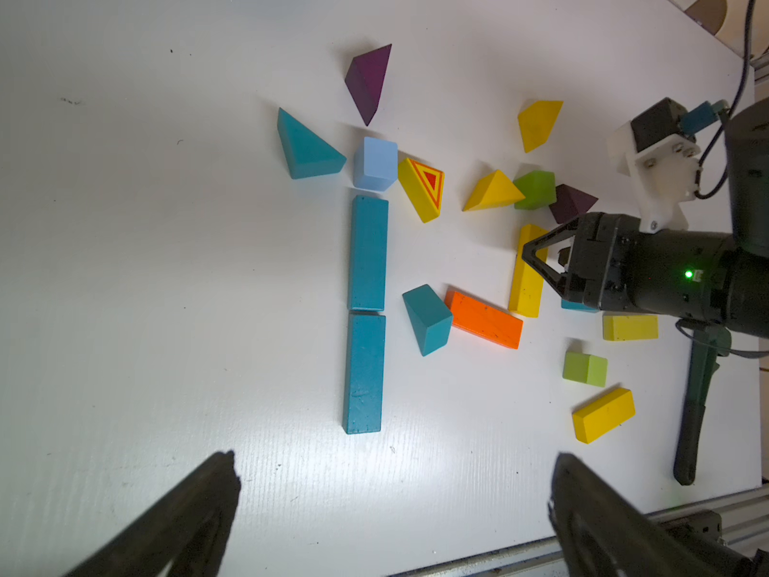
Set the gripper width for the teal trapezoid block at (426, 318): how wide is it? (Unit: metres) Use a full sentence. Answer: The teal trapezoid block at (426, 318) is approximately 0.036 m in width.
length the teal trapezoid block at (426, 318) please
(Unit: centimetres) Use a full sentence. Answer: Based on the photo, the length of the teal trapezoid block at (426, 318) is estimated at 5.5 cm.
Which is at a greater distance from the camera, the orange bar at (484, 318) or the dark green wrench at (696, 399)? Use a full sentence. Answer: Between the orange bar at (484, 318) and the dark green wrench at (696, 399), the more distant from the lens is the dark green wrench.
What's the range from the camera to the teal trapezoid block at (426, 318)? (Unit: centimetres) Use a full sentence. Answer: From the lens, the teal trapezoid block at (426, 318) is about 28.0 cm away.
